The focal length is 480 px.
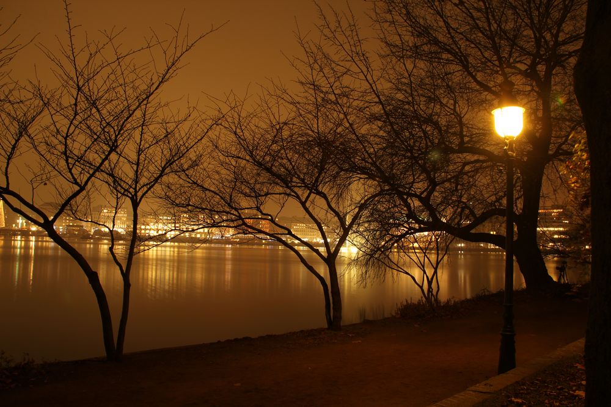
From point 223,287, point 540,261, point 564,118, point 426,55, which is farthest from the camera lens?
point 223,287

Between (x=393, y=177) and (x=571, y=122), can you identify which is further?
(x=571, y=122)

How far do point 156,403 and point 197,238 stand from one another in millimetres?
6319

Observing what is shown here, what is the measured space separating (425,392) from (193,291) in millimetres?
25203

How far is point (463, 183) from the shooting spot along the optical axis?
13320 mm

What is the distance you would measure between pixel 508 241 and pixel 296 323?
14306 millimetres

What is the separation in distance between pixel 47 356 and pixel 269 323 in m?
8.62

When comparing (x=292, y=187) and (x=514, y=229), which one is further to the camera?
(x=514, y=229)

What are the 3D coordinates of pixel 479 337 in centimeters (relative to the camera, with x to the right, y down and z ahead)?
(374, 288, 1019)

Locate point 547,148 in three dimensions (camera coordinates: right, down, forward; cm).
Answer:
(714, -162, 1404)

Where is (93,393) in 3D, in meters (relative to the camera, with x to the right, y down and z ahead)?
(-3.15, 2.83, 7.05)

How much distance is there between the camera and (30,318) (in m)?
20.4

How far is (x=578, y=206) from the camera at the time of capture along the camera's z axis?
7.93 metres

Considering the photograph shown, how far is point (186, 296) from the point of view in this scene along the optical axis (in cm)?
2780

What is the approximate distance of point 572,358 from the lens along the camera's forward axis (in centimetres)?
629

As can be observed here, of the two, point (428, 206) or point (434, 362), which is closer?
point (434, 362)

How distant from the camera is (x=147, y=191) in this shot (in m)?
9.55

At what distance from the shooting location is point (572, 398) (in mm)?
4879

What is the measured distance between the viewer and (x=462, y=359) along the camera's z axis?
8.30m

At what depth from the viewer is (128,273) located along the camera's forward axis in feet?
30.4

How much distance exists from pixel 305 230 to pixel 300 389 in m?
9.65

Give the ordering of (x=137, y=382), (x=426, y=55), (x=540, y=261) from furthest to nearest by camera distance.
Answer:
(x=540, y=261) → (x=426, y=55) → (x=137, y=382)

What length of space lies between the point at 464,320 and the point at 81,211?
31.5 ft
